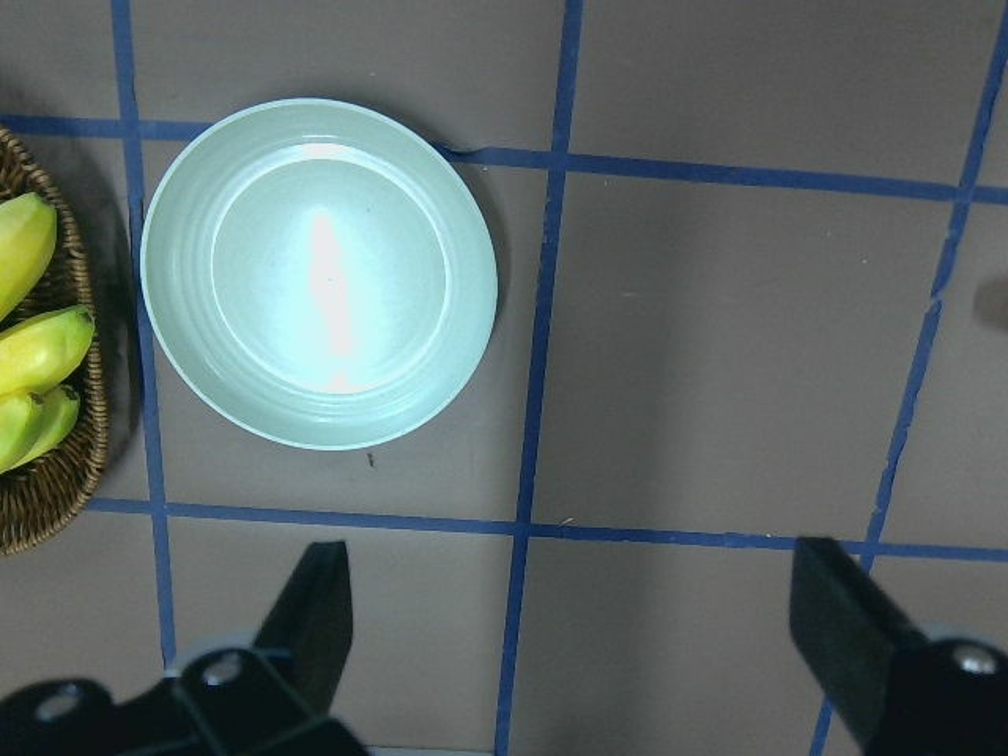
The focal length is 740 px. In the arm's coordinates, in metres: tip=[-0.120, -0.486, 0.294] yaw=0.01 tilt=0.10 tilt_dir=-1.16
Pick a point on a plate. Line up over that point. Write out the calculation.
Plate: at (320, 268)
Where the gripper would land: (526, 295)
Offset right in the image ≈ -0.119 m
Offset up in the image ≈ 0.020 m
Image right, in the arm's axes = (cos(yaw), sin(yaw)) = (cos(0.01), sin(0.01)) = (1.000, 0.010)
Image up, in the arm's axes = (-sin(yaw), cos(yaw)) = (-0.010, 1.000)
Move = offset right × image right + offset up × image up = -0.119 × (1.000, 0.010) + 0.020 × (-0.010, 1.000) = (-0.119, 0.019) m
Target = tip + move = (-0.120, -0.486) + (-0.119, 0.019) = (-0.239, -0.467) m
Length of the move = √((-0.119)² + 0.019²) = 0.121 m
Lined up to begin with (within 0.02 m)? 0.121 ≥ 0.02, so no
